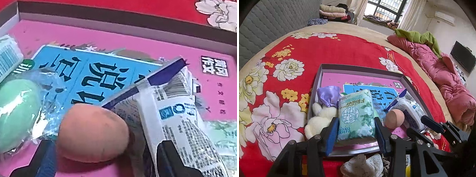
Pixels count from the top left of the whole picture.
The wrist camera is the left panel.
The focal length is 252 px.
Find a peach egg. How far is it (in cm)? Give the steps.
Position in the image: (93, 133)
Opposite edges: (59, 127), (129, 144)
Size in the image = √((129 − 59)² + (144 − 127)²) = 72 px
True size ≈ 4.6 cm
Depth = focal length × true size ÷ size in the image = 252 × 4.6 ÷ 72 = 16.1 cm
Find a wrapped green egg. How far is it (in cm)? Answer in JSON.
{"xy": [14, 120], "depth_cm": 16.2}
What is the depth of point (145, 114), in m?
0.154
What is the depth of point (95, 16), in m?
0.301
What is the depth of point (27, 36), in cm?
29.3
